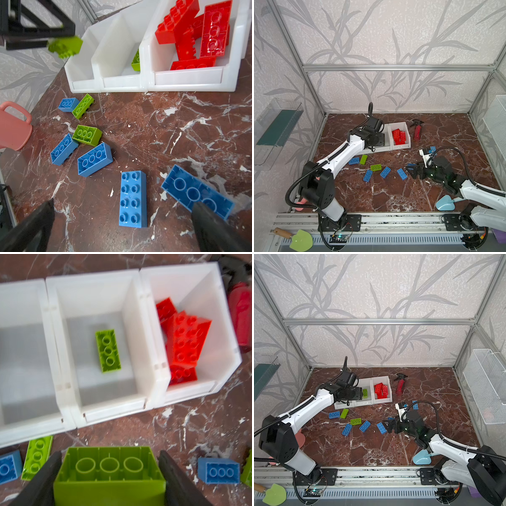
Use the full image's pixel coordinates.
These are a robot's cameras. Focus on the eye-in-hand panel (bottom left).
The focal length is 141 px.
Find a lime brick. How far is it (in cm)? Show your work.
Position in the image: (108, 474)
Edge pixels: (56, 476), (162, 476)
Size in the image = 162 - 56 = 106 px
True size ~ 5.7 cm
Distance from the camera = focal length * true size / size in the image = 141 * 5.7 / 106 = 7.6 cm
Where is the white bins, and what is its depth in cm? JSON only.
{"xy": [48, 341], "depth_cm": 16.4}
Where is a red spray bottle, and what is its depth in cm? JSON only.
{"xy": [240, 317], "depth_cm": 24.6}
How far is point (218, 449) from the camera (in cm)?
26.7
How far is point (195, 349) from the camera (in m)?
0.180
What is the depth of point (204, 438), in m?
0.265
